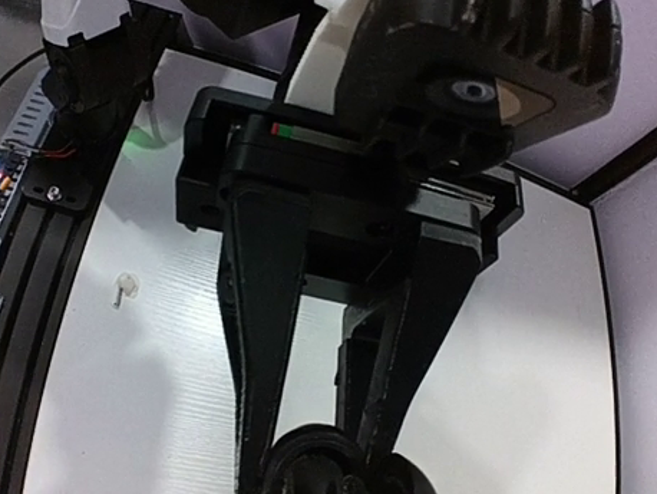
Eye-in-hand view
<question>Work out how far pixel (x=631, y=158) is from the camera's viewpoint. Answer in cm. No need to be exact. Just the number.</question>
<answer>70</answer>
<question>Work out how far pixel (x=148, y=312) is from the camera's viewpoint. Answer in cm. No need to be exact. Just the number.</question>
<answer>42</answer>
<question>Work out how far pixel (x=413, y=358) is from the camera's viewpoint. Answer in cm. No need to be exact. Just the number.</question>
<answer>12</answer>
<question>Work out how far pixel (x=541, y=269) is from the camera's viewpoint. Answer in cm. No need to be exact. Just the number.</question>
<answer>65</answer>
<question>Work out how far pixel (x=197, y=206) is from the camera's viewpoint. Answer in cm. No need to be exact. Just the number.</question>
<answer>14</answer>
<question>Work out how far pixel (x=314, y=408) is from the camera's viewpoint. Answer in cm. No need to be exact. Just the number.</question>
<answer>45</answer>
